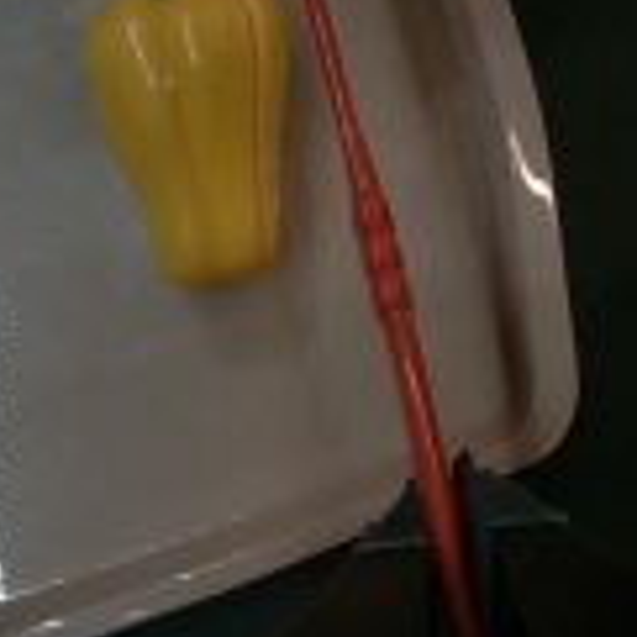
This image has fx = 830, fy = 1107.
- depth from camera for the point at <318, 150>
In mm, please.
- 230 mm.
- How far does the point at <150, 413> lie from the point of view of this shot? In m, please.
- 0.221 m.
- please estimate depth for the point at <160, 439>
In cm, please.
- 22.0 cm.
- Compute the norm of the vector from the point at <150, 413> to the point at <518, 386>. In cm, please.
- 9.8 cm.
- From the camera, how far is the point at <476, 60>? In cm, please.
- 22.5 cm.
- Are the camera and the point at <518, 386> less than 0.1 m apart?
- No.
